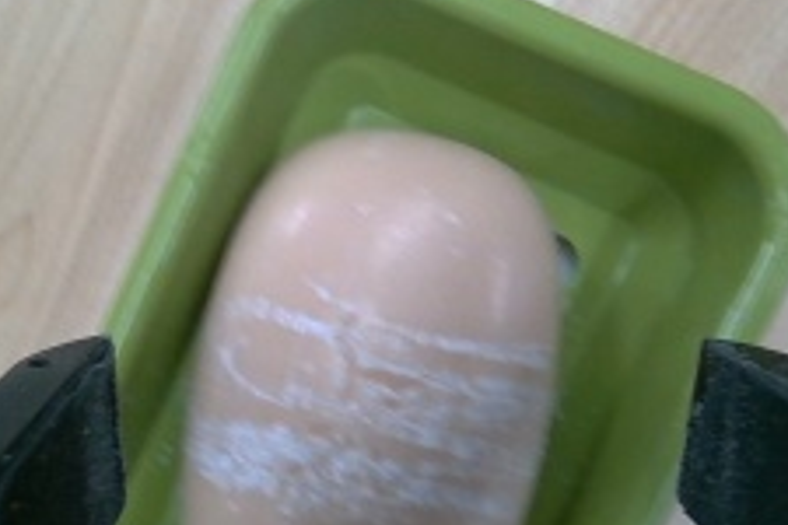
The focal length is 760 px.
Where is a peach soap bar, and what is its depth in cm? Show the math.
Pixel: (372, 414)
Opposite edges: (192, 372), (546, 442)
Size in pixels = √((546 - 192)² + (442 - 372)²) = 361 px
Real size ≈ 5.7 cm
Depth = focal length × real size / size in pixels = 760 × 5.7 / 361 = 12.0 cm
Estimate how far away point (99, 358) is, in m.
0.088
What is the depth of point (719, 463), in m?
0.090
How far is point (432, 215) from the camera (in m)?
0.111
